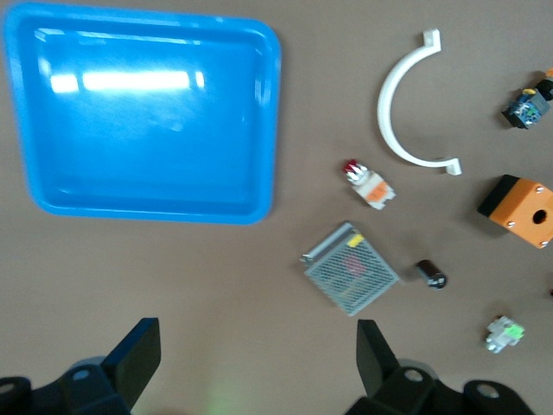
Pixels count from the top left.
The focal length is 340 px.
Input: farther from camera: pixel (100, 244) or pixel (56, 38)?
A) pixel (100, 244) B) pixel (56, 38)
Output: A) pixel (100, 244)
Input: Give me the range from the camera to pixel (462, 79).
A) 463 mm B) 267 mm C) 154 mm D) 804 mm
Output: A) 463 mm
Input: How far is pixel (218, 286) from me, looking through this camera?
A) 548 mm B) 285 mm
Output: A) 548 mm
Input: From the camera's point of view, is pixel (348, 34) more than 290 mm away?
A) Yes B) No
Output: A) Yes
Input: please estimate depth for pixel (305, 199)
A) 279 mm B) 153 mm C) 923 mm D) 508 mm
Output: D) 508 mm
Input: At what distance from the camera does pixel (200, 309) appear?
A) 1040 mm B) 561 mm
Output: B) 561 mm
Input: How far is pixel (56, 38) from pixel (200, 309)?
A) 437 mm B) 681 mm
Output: A) 437 mm
